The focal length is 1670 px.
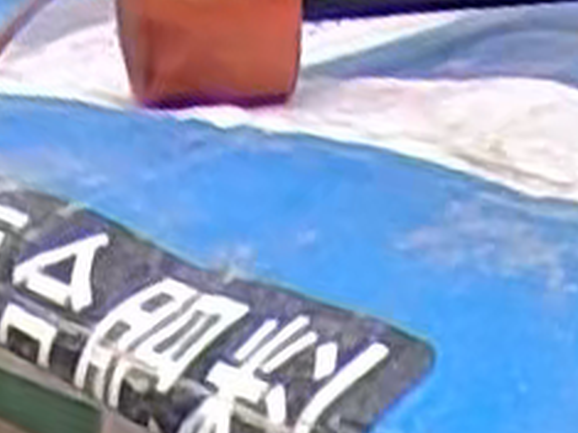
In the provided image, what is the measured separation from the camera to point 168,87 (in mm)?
320

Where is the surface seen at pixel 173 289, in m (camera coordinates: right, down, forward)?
(-0.016, 0.010, 0.235)

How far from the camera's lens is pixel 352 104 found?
1.092ft

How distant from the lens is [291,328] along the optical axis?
209 millimetres

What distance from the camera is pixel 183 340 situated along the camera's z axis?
22.3 cm

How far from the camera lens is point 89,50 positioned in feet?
1.377

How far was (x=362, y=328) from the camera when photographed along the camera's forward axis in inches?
7.97

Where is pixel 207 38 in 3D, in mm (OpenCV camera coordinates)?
(-15, -33, 314)

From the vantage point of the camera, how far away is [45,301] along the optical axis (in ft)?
0.814

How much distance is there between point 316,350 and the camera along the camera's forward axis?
204mm

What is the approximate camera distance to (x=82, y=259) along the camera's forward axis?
0.817 ft

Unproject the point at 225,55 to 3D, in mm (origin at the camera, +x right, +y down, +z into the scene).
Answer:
(-12, -30, 316)
